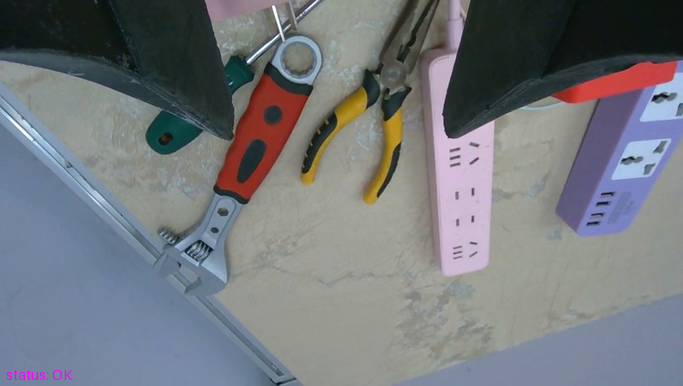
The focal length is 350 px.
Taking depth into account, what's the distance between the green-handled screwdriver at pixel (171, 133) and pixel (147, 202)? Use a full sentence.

distance from the green-handled screwdriver at pixel (171, 133) to pixel (147, 202) is roughly 8.9 cm

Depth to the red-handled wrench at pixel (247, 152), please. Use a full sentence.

In camera coordinates, the red-handled wrench at pixel (247, 152) has a depth of 25.1 cm.

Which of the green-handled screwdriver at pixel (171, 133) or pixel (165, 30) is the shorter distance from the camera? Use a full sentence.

Between the green-handled screwdriver at pixel (171, 133) and pixel (165, 30), the lens is nearest to pixel (165, 30).

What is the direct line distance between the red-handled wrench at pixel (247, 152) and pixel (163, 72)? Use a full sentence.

The distance of the red-handled wrench at pixel (247, 152) from pixel (163, 72) is about 16.3 cm.

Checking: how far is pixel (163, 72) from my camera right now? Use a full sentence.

From the lens, pixel (163, 72) is about 8.9 cm away.

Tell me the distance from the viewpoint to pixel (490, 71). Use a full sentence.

The image puts pixel (490, 71) at a depth of 10.2 cm.

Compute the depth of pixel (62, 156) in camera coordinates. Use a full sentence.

From the look of it, pixel (62, 156) is 28.0 cm from the camera.

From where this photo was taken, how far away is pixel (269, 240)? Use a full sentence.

Pixel (269, 240) has a depth from the camera of 31.7 cm.

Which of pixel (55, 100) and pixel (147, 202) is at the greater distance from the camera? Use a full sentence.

In this photo, of pixel (55, 100) and pixel (147, 202), the more distant one is pixel (147, 202).

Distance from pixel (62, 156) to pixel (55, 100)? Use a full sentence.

Measured point to point, pixel (55, 100) and pixel (62, 156) are 6.4 cm apart.

